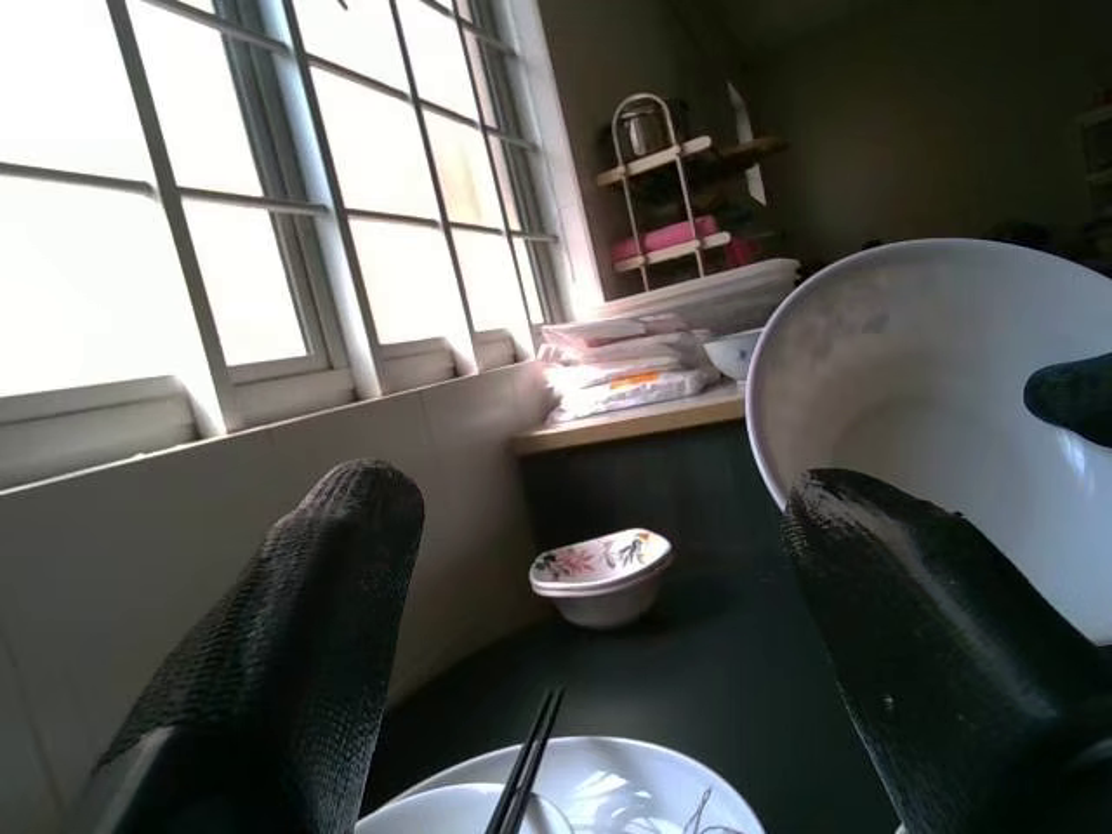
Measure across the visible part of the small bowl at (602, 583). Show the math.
Physical span ≈ 10.8 cm
Edges: (550, 597), (667, 566)
Span in pixels = √((667 - 550)² + (597 - 566)²) = 121 px
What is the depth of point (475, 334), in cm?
93.0
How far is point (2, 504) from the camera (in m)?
0.356
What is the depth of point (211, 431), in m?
0.551
